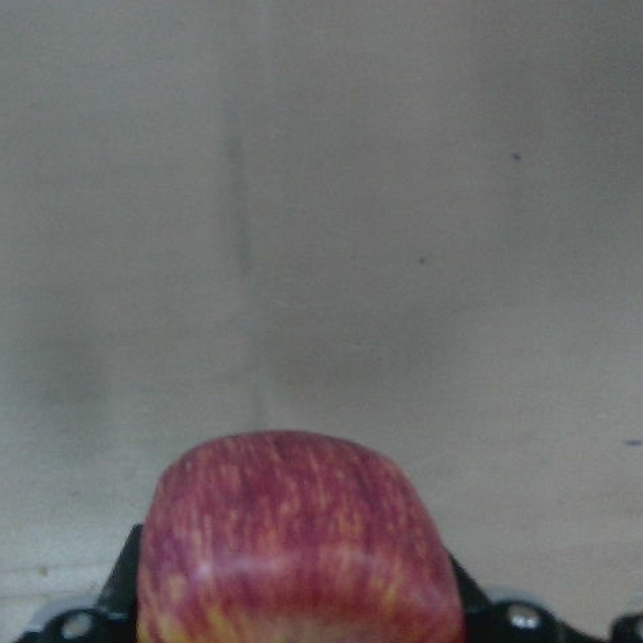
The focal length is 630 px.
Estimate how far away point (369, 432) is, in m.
0.240
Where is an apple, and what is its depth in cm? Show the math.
Location: (286, 542)
Edge pixels: (142, 541), (440, 541)
Size in the image = 440 - 142 = 298 px
True size ≈ 6.1 cm
Depth = focal length * true size / size in the image = 630 * 6.1 / 298 = 12.9 cm
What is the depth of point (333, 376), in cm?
23.8
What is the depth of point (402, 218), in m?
0.232
